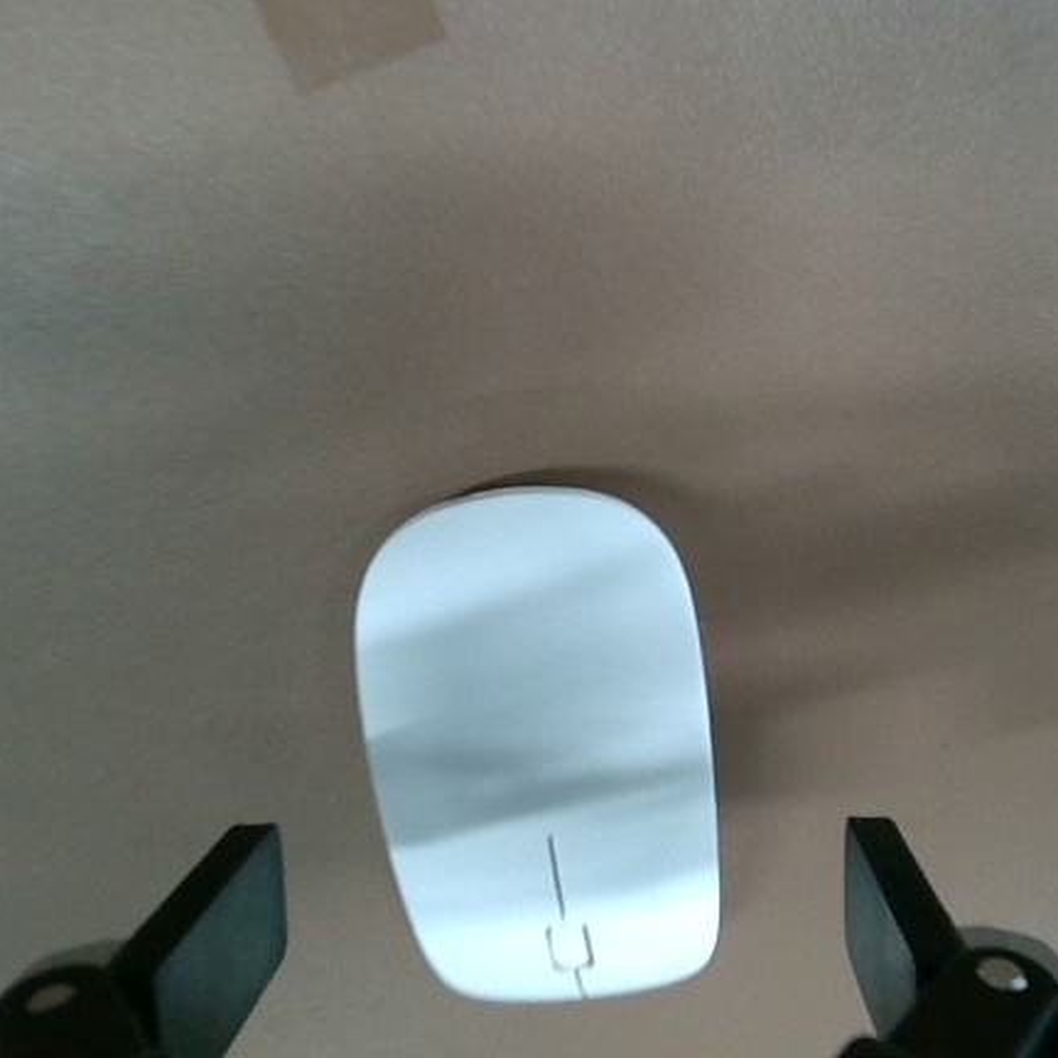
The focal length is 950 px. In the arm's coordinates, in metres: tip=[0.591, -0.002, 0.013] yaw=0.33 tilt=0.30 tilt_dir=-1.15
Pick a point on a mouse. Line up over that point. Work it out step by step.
Mouse: at (541, 769)
Where the gripper would land: (570, 800)
Offset right in the image ≈ -0.005 m
Offset up in the image ≈ 0.007 m
Image right, in the arm's axes = (cos(yaw), sin(yaw)) = (cos(0.33), sin(0.33)) = (0.946, 0.324)
Image up, in the arm's axes = (-sin(yaw), cos(yaw)) = (-0.324, 0.946)
Move = offset right × image right + offset up × image up = -0.005 × (0.946, 0.324) + 0.007 × (-0.324, 0.946) = (-0.007, 0.005) m
Goal = tip + move = (0.591, -0.002) + (-0.007, 0.005) = (0.584, 0.003) m
Length of the move = √((-0.007)² + 0.005²) = 0.009 m
Lined up before moving (within 0.02 m)? 0.009 < 0.02, so yes
